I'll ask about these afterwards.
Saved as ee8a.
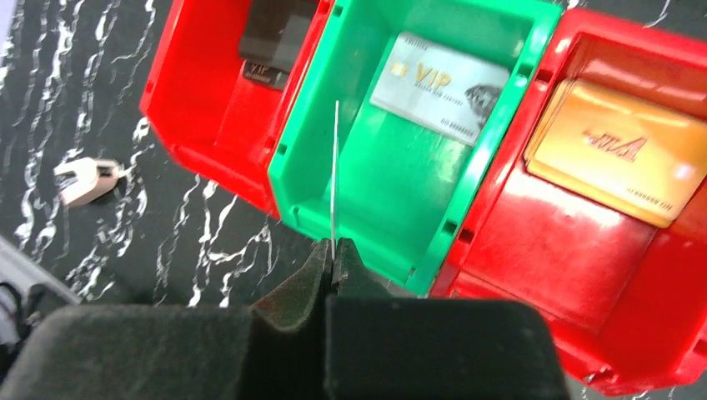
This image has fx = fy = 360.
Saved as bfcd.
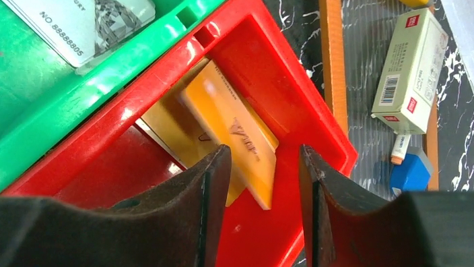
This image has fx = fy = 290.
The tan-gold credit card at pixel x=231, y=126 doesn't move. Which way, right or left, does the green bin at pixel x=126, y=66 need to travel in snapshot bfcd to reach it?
right
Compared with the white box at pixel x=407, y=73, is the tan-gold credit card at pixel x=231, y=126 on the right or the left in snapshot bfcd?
left
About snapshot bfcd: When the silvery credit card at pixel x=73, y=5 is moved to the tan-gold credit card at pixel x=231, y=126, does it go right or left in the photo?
right
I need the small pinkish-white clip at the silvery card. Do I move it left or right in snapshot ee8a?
right
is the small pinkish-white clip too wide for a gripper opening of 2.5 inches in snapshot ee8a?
no
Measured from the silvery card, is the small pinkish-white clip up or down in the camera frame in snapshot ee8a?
down
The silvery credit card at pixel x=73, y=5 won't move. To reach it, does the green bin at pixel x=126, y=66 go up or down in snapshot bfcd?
up
